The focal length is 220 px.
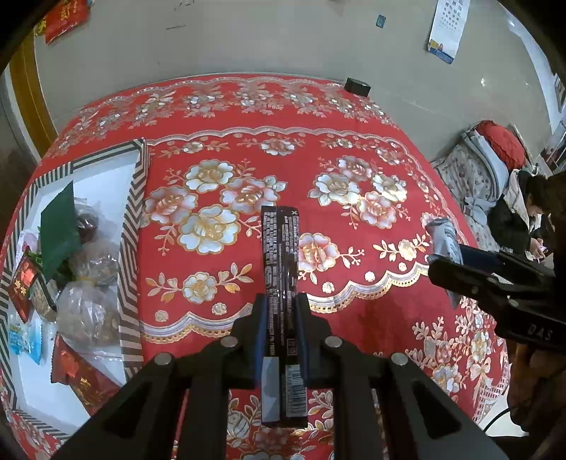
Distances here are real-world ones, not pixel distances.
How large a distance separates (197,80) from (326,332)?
0.581 meters

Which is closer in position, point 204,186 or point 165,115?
point 204,186

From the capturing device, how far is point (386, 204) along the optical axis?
0.870ft

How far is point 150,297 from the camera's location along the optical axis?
0.162m

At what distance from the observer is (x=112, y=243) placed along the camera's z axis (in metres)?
0.152

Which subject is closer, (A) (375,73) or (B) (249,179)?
(B) (249,179)

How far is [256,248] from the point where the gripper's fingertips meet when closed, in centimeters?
8.1

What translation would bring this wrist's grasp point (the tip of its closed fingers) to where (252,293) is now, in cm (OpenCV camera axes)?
(-2.3, 0.8, 5.1)

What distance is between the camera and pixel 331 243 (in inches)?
8.63

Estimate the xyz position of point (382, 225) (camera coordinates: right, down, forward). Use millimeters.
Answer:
(125, -22, 244)

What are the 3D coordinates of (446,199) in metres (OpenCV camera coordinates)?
(0.305, -0.081, 0.307)

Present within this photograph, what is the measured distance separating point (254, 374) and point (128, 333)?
0.117 meters

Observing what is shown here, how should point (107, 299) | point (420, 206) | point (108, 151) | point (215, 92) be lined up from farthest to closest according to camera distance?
point (215, 92), point (420, 206), point (108, 151), point (107, 299)

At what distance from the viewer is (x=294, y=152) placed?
0.283 metres

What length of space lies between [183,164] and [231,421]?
280mm

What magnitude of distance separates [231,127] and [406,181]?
29.3 cm

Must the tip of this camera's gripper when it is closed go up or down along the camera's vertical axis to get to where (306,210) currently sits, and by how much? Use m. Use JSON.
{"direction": "up", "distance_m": 0.071}

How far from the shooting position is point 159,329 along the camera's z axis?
15.1 cm

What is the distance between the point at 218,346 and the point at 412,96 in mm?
961

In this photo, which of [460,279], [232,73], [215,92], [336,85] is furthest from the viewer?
[336,85]

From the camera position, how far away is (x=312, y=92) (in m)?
0.422

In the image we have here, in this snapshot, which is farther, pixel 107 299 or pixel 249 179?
pixel 249 179

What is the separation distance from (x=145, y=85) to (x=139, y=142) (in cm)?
38.3

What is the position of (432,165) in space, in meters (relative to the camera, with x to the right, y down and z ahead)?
(0.858, -0.443, 0.947)

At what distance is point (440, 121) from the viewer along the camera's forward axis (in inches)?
27.46

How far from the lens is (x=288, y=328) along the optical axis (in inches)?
4.45

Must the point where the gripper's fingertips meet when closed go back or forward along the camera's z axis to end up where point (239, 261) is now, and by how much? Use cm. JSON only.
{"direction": "forward", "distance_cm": 6.3}
